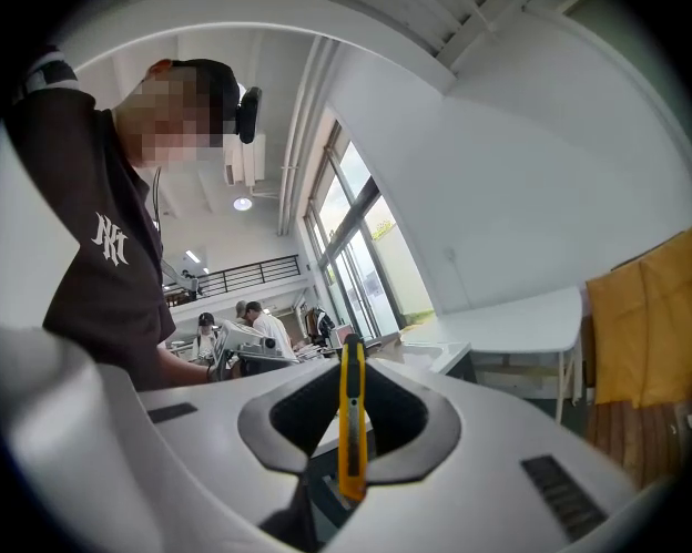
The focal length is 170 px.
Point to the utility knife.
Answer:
(350, 419)

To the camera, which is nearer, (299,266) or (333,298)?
(333,298)

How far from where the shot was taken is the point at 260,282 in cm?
532.8

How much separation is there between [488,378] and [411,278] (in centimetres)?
172.4

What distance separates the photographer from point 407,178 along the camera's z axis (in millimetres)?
1492

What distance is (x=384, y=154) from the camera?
1646 millimetres

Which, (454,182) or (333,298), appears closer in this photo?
(454,182)

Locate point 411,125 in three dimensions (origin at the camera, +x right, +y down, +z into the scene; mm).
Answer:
(635, -1469, 1227)

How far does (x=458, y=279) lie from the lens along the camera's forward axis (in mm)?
1294

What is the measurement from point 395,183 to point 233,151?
3.840 meters

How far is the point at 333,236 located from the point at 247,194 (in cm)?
398.5

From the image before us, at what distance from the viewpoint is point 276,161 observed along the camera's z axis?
3.875 m

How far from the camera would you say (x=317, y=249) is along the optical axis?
16.550ft

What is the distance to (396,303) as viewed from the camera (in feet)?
8.264

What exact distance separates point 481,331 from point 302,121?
13.843ft

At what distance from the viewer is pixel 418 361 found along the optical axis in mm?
659

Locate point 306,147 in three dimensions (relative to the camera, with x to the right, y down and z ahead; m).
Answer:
(-0.919, -2.957, 3.242)
